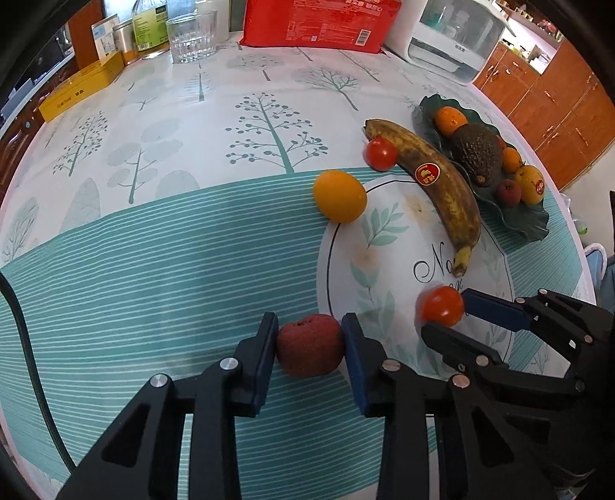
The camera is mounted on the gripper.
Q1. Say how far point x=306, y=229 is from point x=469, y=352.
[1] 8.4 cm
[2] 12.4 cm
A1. 2

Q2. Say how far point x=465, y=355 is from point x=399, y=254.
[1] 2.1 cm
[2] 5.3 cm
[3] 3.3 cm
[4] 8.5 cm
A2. 4

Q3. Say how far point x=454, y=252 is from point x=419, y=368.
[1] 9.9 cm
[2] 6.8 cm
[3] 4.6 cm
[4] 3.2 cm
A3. 1

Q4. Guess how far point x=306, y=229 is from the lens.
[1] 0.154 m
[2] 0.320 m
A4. 1

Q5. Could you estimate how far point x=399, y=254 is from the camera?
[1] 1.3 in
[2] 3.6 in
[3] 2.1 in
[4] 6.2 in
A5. 4

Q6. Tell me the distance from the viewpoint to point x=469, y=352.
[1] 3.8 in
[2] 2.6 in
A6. 1

